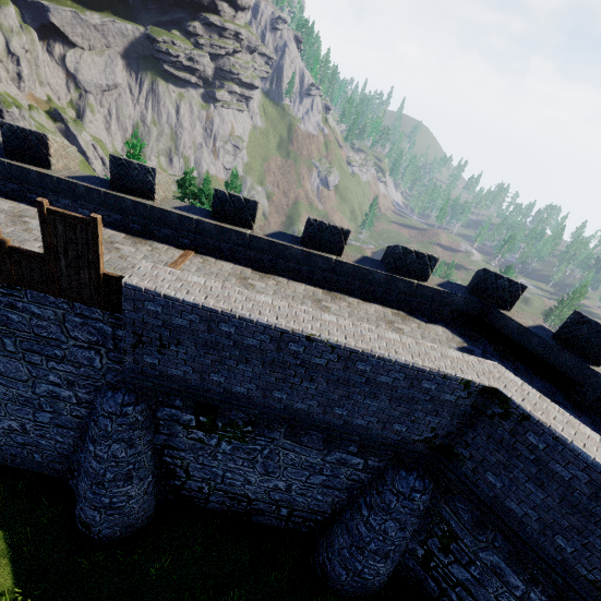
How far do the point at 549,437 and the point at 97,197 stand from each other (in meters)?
12.8

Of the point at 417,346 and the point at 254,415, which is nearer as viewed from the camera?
the point at 417,346

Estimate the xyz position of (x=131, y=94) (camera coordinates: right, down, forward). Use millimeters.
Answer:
(-35334, -42810, 75839)

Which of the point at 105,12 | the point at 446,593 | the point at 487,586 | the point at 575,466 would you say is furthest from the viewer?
the point at 105,12

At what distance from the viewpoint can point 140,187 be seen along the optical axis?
10367mm

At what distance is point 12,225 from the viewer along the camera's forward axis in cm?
943

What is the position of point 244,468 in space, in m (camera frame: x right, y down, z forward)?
(-1.73, 5.27, 10.62)

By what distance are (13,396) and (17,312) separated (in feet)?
10.8

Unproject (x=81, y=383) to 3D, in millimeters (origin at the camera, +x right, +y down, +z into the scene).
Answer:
(-5898, 2265, 9338)

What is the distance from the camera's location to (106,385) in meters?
9.28

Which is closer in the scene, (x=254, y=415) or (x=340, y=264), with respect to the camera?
(x=254, y=415)

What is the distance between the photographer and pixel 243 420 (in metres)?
9.48

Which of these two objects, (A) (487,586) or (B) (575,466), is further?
(A) (487,586)

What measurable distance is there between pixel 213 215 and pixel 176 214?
1.05m

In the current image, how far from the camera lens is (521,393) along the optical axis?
24.5ft

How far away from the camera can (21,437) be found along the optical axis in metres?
10.9

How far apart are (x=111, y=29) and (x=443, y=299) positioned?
291 feet

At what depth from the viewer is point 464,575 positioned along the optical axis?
30.3ft

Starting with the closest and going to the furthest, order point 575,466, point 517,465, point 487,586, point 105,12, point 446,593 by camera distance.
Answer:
point 575,466 → point 517,465 → point 487,586 → point 446,593 → point 105,12

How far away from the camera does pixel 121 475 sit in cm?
955

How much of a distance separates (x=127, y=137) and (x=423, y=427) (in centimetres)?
8684

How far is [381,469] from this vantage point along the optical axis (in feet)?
32.8

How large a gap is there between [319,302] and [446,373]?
4254 mm
